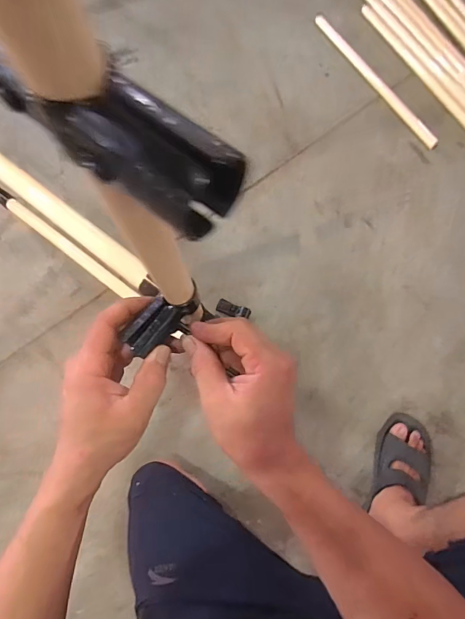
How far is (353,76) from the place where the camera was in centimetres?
118.8

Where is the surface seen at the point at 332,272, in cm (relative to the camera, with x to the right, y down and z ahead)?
(25.1, -9.4, 96.2)

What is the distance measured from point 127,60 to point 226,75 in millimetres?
322

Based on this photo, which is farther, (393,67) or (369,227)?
(393,67)

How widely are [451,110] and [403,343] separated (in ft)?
2.637

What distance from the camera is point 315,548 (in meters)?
0.300

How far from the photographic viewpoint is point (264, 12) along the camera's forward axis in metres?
1.333

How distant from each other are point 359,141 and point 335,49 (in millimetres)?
354

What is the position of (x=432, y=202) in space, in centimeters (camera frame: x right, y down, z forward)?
(53.0, -28.4, 101.4)

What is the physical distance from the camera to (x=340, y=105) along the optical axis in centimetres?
116.5

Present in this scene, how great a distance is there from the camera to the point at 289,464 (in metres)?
0.299

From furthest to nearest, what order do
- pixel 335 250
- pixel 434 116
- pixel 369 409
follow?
pixel 434 116
pixel 335 250
pixel 369 409

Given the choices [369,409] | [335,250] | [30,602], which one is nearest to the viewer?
[30,602]

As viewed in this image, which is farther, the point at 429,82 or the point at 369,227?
the point at 429,82

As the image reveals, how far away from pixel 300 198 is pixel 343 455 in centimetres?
65.2

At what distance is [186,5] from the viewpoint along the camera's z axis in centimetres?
134.4

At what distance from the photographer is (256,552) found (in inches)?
22.93

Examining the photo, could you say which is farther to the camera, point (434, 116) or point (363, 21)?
point (363, 21)

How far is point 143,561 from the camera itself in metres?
0.590

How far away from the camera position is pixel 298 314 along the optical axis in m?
0.920

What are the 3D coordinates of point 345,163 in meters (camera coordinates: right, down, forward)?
(0.323, -0.416, 1.090)

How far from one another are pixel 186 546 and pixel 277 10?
63.30 inches

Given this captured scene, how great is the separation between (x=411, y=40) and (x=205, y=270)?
3.682 ft
